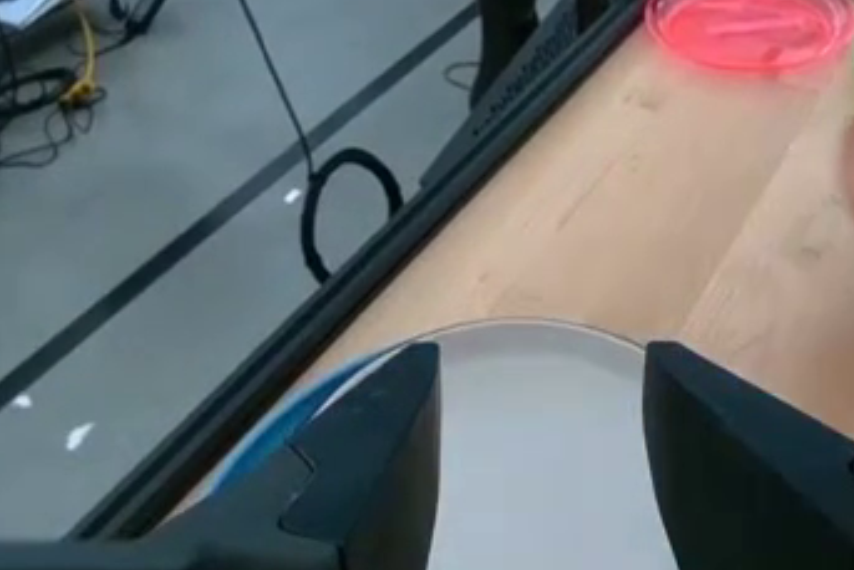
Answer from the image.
**Question:** In the approach direction, what's the distance between the fingertips and the grey top plate seen at column 524, row 456?
**Answer:** Approx. 221mm

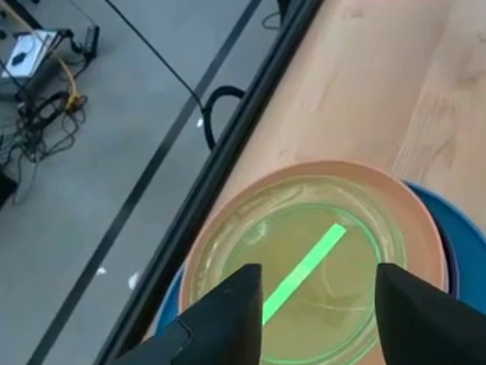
**Question:** In the approach direction, what's the distance between the fingertips and the translucent green plate seen at column 304, row 292?
**Answer:** Approx. 180mm

